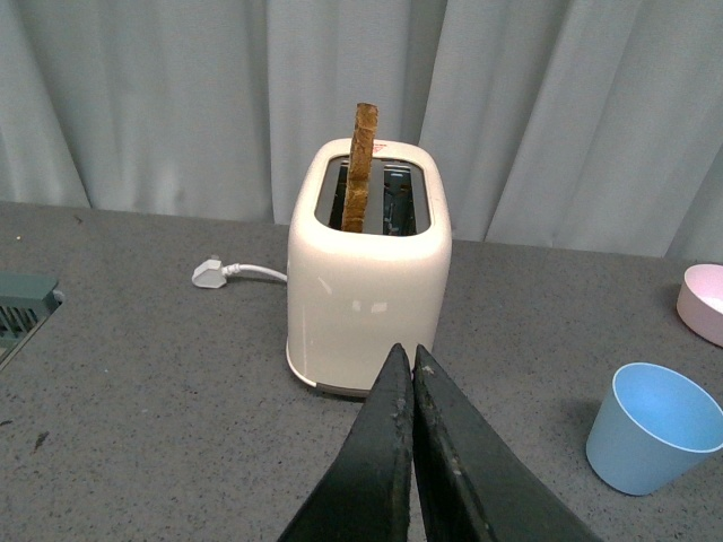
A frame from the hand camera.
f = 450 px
Of the two, pixel <210, 295> and pixel <159, 370>, the one nearest the camera is pixel <159, 370>.
Pixel <332, 338> and pixel <210, 295> are 217mm apart.
The range from the camera to pixel <170, 60> is 522mm.
The Euclidean distance from pixel <159, 370> to pixel <233, 328> measures 83mm.
Between pixel <170, 60> and pixel <322, 286>, the distance is 377mm.
